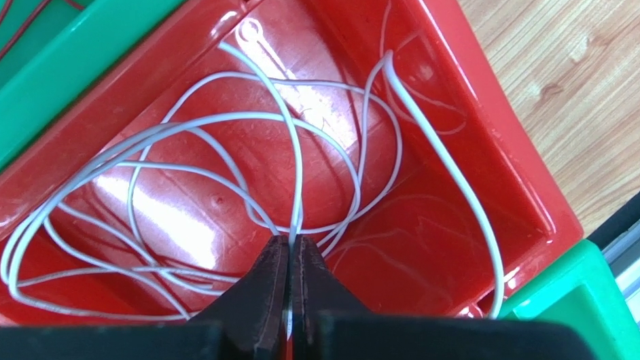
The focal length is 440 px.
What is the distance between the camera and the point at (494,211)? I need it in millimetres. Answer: It's roughly 145 millimetres from the lens.
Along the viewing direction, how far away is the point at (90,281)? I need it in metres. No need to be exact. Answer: Roughly 0.18 metres.
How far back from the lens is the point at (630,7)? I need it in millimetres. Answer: It's about 205 millimetres away.
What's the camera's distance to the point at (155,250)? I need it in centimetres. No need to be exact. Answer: Roughly 18 centimetres.
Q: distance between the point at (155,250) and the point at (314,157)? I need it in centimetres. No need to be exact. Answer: 8 centimetres or so.
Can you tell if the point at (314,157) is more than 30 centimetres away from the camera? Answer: Nope.
